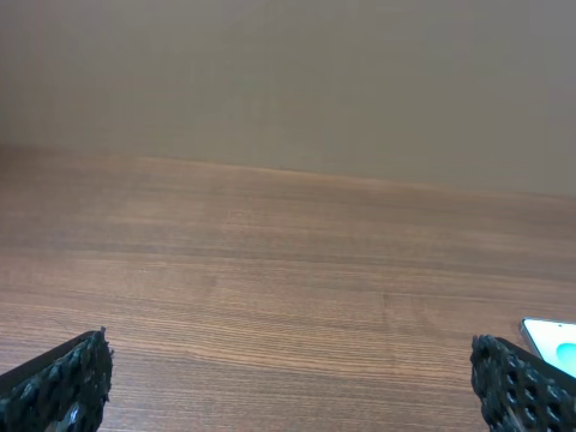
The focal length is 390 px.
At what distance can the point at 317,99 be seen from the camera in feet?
1.873

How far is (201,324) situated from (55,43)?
48.4cm

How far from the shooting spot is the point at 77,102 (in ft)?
1.978

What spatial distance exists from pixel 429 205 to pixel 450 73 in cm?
18.8

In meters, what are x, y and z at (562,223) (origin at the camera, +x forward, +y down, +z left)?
(0.534, 0.011, -0.389)

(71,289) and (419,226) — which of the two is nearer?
(71,289)

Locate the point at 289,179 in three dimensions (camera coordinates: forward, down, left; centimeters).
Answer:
(60.1, -5.6, -0.4)

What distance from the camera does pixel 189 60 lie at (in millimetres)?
559

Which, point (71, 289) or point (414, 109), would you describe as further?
point (414, 109)

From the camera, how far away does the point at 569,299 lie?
39.1cm

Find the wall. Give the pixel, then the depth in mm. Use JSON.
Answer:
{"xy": [299, 83], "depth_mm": 562}

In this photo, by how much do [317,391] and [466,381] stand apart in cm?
11.9

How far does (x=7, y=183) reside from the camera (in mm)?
531

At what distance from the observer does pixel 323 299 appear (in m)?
0.369

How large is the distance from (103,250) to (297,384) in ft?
0.839

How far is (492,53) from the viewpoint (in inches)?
20.48

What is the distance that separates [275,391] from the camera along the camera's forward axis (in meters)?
0.281

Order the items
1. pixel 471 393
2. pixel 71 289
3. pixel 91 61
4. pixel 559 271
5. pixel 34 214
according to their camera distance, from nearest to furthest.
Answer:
pixel 471 393 → pixel 71 289 → pixel 559 271 → pixel 34 214 → pixel 91 61
